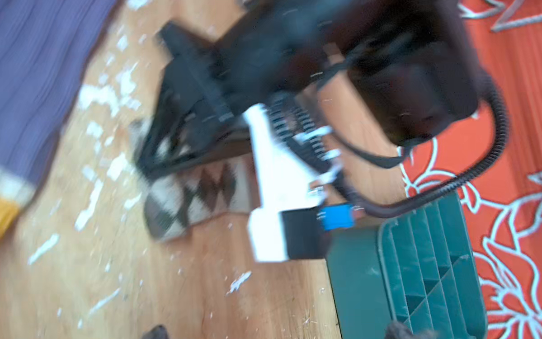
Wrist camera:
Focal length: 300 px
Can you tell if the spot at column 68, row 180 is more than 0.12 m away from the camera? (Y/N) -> Y
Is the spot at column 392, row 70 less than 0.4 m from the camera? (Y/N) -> Y
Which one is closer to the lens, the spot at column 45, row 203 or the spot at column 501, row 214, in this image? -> spot at column 45, row 203
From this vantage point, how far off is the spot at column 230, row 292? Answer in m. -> 0.281
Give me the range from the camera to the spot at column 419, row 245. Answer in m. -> 0.449
